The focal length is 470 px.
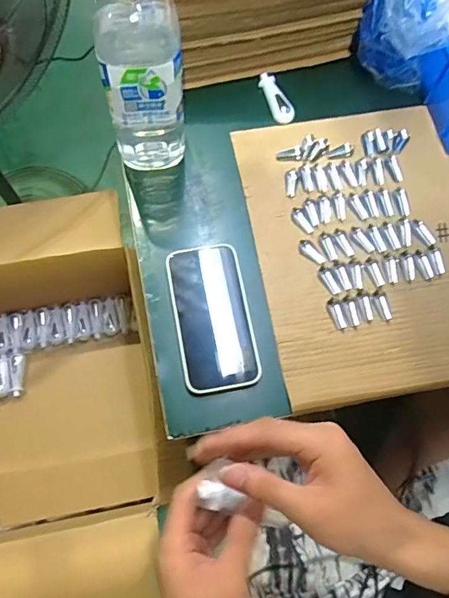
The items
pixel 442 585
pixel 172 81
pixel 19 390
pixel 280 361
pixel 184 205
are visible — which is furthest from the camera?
pixel 19 390

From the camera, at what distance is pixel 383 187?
57.8 cm

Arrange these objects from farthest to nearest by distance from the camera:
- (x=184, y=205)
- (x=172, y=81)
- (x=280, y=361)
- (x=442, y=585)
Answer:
1. (x=184, y=205)
2. (x=280, y=361)
3. (x=172, y=81)
4. (x=442, y=585)

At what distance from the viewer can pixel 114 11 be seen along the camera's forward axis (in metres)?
0.46

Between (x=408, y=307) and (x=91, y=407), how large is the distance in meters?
0.57

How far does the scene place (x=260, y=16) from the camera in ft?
1.81

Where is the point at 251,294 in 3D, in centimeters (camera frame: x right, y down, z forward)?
(3.0, -0.5, 52.4)

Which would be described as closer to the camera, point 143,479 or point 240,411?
point 240,411

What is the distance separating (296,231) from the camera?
554 mm

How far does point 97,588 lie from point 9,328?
0.48 m

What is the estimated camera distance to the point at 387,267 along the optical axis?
54.4 cm

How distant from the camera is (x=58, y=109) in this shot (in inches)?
62.57

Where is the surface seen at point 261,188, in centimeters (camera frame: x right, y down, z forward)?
(4.5, -13.2, 56.9)

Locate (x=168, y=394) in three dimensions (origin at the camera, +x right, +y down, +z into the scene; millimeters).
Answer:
(-59, 101, 486)

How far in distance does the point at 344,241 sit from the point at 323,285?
0.06 meters

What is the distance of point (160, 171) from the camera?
583 millimetres

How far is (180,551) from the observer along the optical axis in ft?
1.03

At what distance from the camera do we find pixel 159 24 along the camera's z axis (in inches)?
18.93

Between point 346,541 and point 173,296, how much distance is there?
0.30 m

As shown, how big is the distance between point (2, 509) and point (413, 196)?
2.580ft

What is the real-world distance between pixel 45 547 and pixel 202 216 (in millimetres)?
448

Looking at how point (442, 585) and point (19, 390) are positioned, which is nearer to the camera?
point (442, 585)
